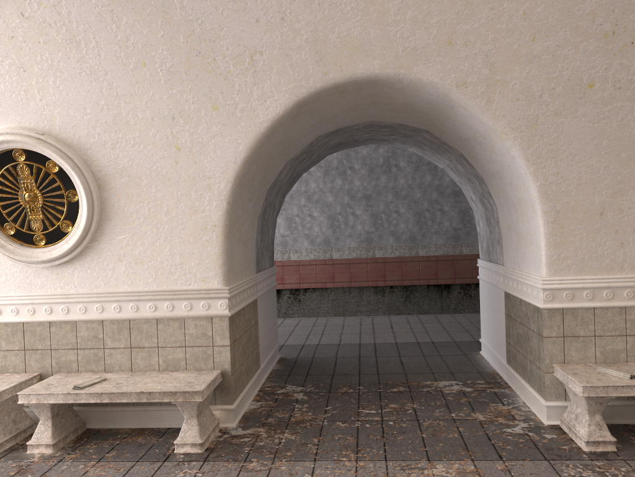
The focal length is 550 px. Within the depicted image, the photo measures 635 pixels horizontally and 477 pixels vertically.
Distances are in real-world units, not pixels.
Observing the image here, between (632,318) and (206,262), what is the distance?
3.62 meters

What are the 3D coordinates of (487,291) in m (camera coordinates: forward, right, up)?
(6.73, 2.07, -0.65)

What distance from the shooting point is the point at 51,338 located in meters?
4.98

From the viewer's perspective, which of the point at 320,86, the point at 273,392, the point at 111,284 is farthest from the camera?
the point at 273,392

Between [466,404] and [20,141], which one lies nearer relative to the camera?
[20,141]

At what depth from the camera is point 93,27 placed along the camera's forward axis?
399cm

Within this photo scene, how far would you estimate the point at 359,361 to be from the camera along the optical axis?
6980mm

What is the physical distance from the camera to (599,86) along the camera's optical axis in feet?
13.5

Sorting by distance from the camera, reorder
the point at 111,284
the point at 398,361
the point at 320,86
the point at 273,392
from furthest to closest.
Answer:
the point at 398,361 → the point at 273,392 → the point at 111,284 → the point at 320,86

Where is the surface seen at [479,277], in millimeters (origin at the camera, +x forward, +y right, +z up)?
(7090, 2083, -500)

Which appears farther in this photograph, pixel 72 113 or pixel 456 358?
pixel 456 358

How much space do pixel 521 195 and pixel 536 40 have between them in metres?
1.40

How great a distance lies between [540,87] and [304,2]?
187 centimetres

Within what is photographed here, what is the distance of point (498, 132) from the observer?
14.3ft

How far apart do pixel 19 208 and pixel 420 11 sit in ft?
13.1

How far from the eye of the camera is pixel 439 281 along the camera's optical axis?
12737 mm

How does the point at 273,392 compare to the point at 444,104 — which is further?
the point at 273,392

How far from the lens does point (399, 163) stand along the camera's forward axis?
475 inches

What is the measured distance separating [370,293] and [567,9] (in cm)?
965

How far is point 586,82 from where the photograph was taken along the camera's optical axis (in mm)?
4109

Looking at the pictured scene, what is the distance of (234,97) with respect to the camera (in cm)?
431

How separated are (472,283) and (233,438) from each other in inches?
366

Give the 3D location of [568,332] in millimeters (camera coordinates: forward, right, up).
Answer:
(4587, 2092, -784)
